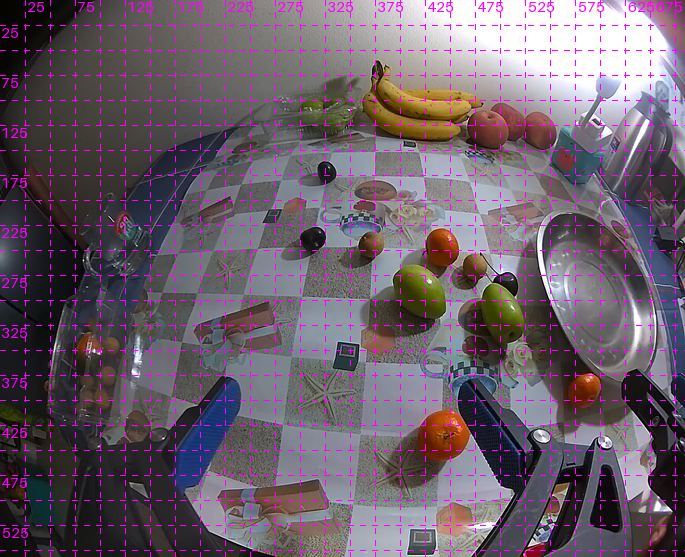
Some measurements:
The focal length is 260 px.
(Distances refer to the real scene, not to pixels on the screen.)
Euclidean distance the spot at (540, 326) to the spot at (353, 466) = 223 millimeters.
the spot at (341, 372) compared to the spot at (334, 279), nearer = The spot at (341, 372).
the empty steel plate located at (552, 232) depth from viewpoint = 242 millimeters.
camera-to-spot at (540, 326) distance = 215 millimeters.
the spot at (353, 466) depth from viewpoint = 183 millimeters.
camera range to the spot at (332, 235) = 289 millimeters.
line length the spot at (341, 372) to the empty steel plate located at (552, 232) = 298 millimeters.
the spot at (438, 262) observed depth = 244 millimeters.
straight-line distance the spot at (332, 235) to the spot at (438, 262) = 120 millimeters.
